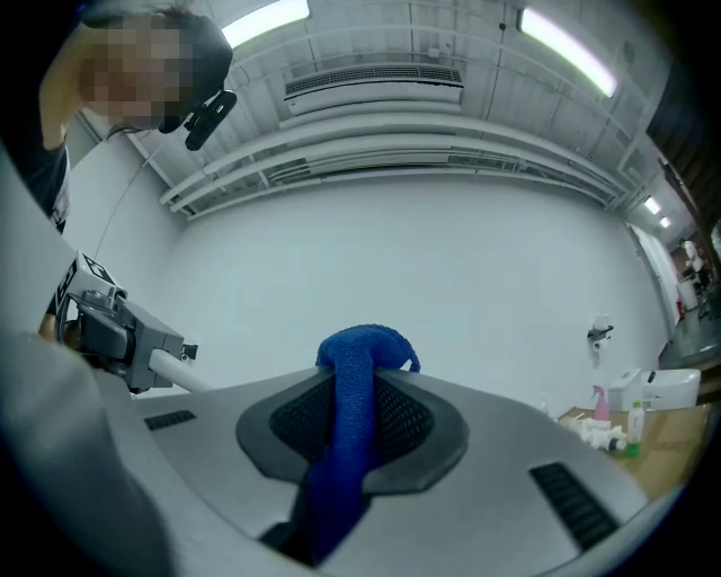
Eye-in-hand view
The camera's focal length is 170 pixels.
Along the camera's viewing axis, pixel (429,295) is 865 millimeters out.
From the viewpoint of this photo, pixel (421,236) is 1040 millimeters away.
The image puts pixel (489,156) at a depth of 1075 millimeters.
